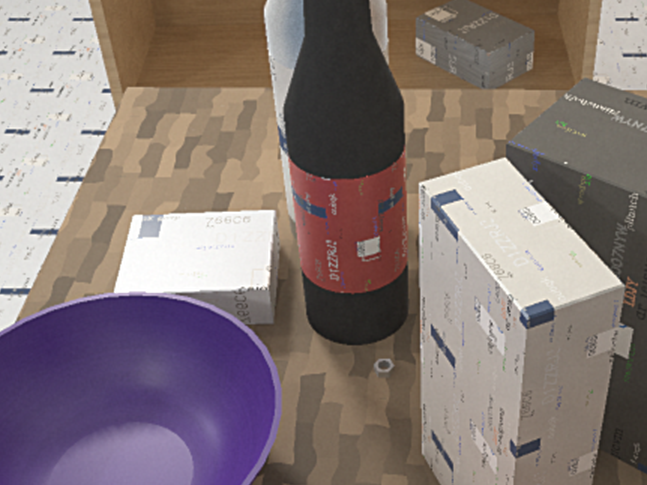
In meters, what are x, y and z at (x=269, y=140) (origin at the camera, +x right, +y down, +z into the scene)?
(-0.038, -0.073, 0.738)

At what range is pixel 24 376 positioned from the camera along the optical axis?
53.3cm

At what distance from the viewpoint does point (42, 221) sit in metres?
1.82

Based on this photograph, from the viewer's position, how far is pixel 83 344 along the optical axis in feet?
1.79

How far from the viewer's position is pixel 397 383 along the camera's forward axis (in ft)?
1.80

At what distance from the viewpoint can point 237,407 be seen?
0.52m

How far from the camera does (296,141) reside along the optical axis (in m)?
0.50

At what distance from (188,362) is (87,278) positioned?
0.415 ft

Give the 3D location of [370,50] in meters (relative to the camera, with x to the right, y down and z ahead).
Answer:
(0.022, -0.089, 0.478)

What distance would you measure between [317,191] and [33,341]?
0.17 meters

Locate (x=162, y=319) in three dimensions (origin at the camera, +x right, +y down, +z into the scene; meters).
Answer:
(-0.085, 0.041, 0.543)

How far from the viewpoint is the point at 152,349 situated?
1.792 feet

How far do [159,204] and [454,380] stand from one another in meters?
0.32

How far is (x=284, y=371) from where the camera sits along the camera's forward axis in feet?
1.84

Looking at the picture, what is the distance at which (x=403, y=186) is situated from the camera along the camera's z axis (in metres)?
0.53
